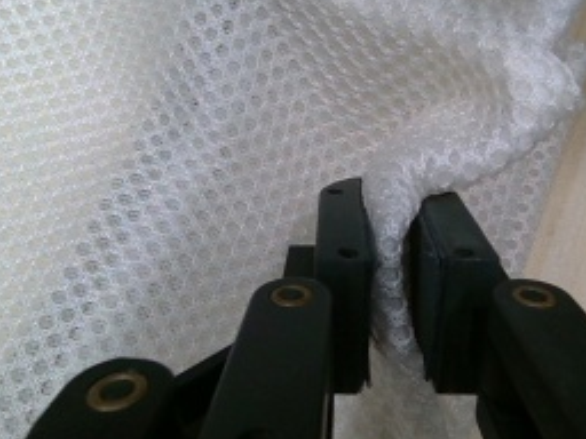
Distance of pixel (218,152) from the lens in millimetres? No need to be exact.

114 mm

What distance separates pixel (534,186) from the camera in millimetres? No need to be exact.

103 mm

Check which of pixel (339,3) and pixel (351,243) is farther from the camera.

pixel (339,3)

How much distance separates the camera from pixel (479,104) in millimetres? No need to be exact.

90 mm

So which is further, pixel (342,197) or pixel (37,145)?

pixel (37,145)

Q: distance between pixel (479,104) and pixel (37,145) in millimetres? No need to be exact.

98 mm

